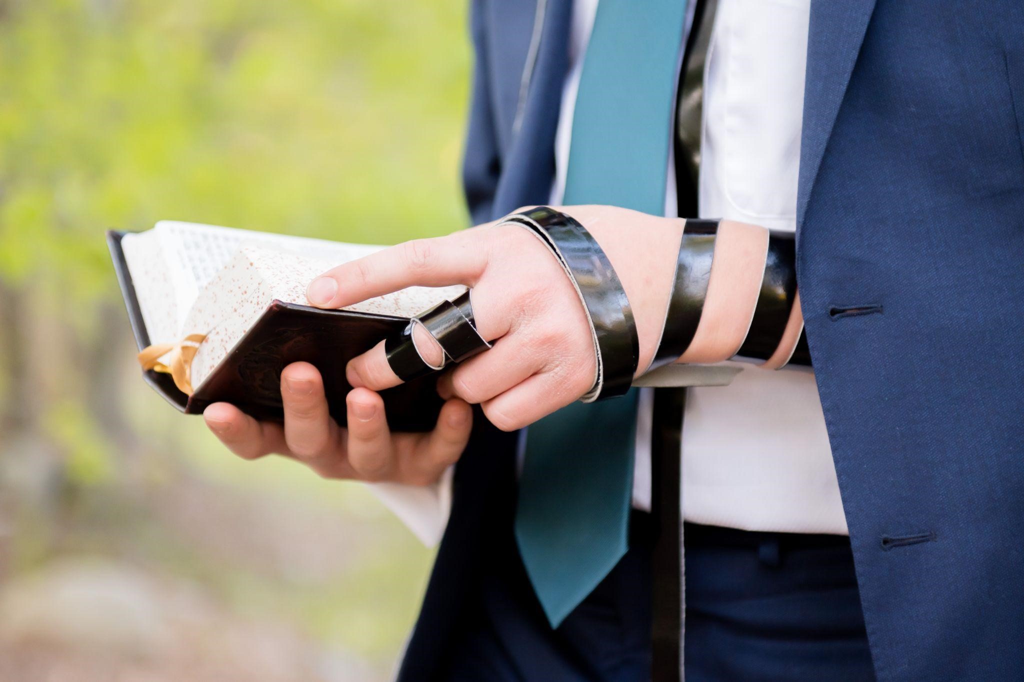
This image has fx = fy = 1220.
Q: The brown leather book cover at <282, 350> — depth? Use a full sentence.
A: Measured from the camera, the brown leather book cover at <282, 350> is 0.705 metres away.
